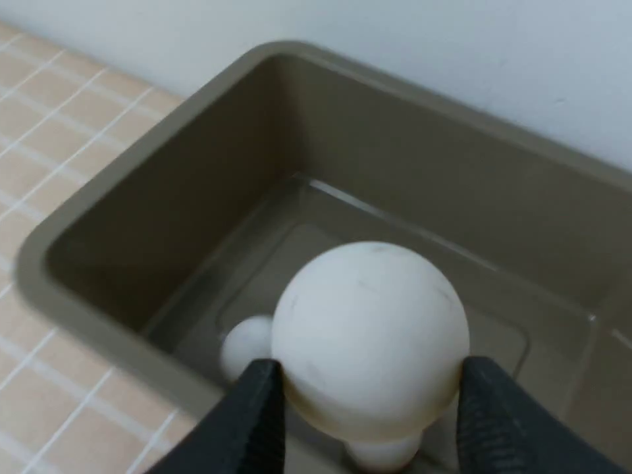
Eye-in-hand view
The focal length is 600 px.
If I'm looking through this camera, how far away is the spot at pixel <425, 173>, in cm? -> 37.7 cm.
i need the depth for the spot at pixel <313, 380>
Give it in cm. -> 10.3 cm.
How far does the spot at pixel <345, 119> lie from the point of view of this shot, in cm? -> 38.9 cm.
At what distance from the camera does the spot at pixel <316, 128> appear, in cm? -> 40.7 cm.
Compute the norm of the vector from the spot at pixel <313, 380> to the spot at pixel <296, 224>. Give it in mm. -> 319 mm.
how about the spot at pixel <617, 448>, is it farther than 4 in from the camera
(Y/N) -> Y.
